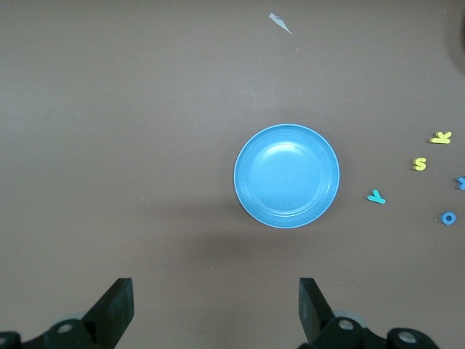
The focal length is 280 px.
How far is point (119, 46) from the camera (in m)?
0.533
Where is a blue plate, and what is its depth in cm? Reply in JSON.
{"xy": [286, 170], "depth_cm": 54.4}
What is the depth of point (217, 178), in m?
0.558
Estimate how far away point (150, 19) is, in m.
0.524
